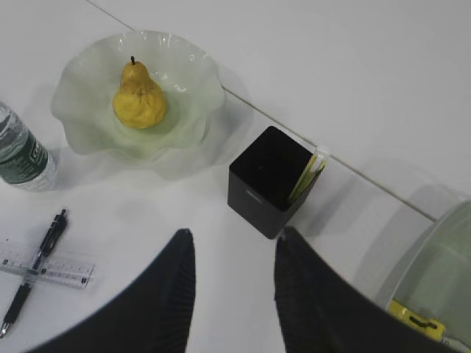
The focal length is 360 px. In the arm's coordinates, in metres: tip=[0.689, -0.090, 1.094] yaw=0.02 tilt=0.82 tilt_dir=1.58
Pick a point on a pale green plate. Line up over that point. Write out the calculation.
Pale green plate: pixel (184, 70)
Spot straight below the gripper: (225, 291)
Gap right in the picture ≈ -0.061 m
Gap up in the picture ≈ 0.307 m
Picture right, in the arm's axes = (cos(yaw), sin(yaw)) = (cos(0.02), sin(0.02)) = (1.000, 0.020)
Picture up, in the arm's axes = (-sin(yaw), cos(yaw)) = (-0.020, 1.000)
Move = gap right × picture right + gap up × picture up = -0.061 × (1.000, 0.020) + 0.307 × (-0.020, 1.000) = (-0.067, 0.306) m
Goal = tip + move = (0.689, -0.090) + (-0.067, 0.306) = (0.622, 0.216) m
Length of the move = √((-0.067)² + 0.306²) = 0.313 m
Lined up already (within 0.02 m)? 0.313 ≥ 0.02, so no
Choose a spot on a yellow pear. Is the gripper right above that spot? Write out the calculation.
Yellow pear: pixel (140, 106)
Spot straight below the gripper: (225, 291)
Gap right in the picture ≈ -0.109 m
Gap up in the picture ≈ 0.222 m
Picture right, in the arm's axes = (cos(yaw), sin(yaw)) = (cos(0.02), sin(0.02)) = (1.000, 0.020)
Picture up, in the arm's axes = (-sin(yaw), cos(yaw)) = (-0.020, 1.000)
Move = gap right × picture right + gap up × picture up = -0.109 × (1.000, 0.020) + 0.222 × (-0.020, 1.000) = (-0.113, 0.220) m
Goal = tip + move = (0.689, -0.090) + (-0.113, 0.220) = (0.576, 0.130) m
Length of the move = √((-0.113)² + 0.220²) = 0.247 m
Lined up (within 0.02 m)? 0.247 ≥ 0.02, so no
